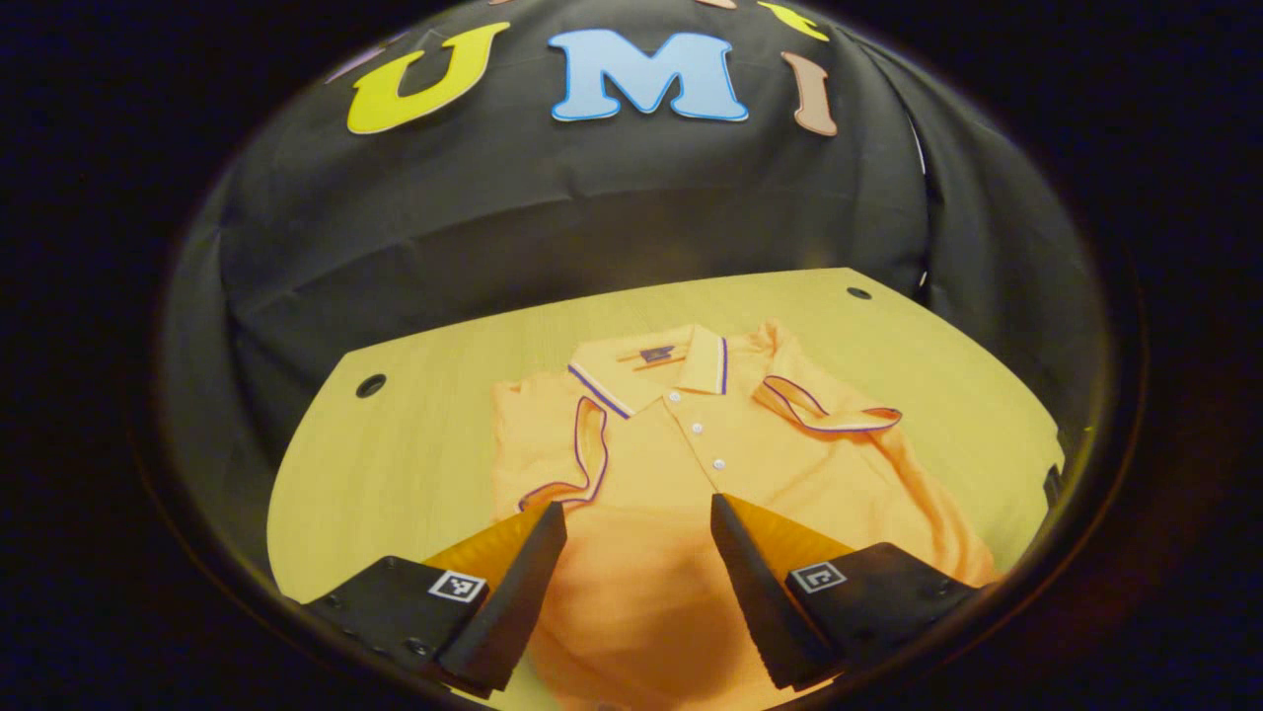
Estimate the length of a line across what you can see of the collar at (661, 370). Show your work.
Real size: about 16.0 cm
Edge pixels: (584, 384), (727, 359)
Apparent size = sqrt((727 - 584)^2 + (384 - 359)^2) = 145 px
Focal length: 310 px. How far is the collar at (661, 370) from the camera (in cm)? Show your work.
Distance from the camera = focal length * real size / apparent size = 310 * 16.0 / 145 = 34.2 cm
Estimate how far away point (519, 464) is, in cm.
25.6
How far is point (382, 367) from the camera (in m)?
0.395
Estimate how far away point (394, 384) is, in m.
0.360
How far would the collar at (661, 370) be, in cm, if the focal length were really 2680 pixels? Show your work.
Distance from the camera = focal length * real size / apparent size = 2680 * 16.0 / 145 = 295.7 cm
